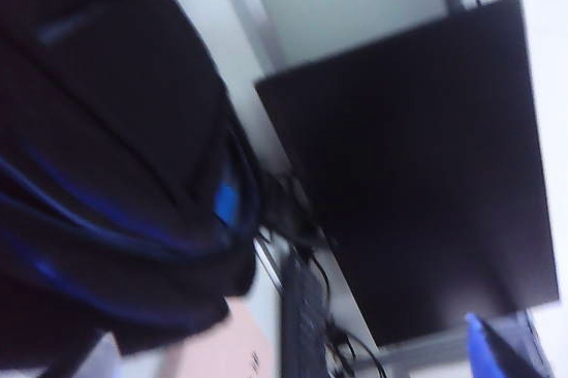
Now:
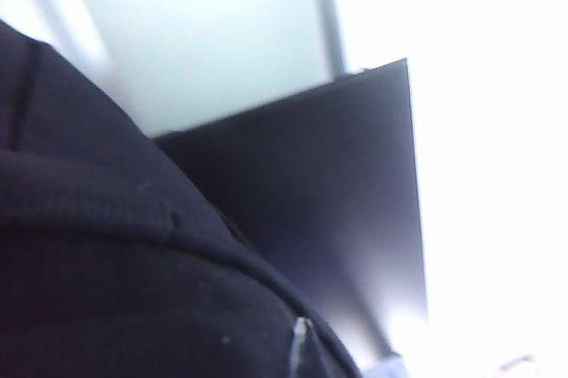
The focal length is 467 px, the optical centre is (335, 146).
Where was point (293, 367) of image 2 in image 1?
on the gripper
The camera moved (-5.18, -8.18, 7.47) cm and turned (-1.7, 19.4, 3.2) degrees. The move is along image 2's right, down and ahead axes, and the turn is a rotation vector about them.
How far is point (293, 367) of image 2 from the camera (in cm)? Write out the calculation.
Match in image 1: it moves with the camera, so can't triangulate
Depth ~ 8.1 cm
